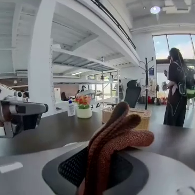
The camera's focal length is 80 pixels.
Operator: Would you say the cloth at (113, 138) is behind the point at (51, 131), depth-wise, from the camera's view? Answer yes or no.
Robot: no
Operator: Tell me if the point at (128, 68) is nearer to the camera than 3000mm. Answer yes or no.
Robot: no
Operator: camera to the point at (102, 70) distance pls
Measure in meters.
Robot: 2.710m
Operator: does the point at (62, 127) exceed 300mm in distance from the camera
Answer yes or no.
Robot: yes
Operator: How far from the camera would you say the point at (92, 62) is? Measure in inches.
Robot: 71.9in
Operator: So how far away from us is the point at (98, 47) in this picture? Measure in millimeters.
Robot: 3004mm
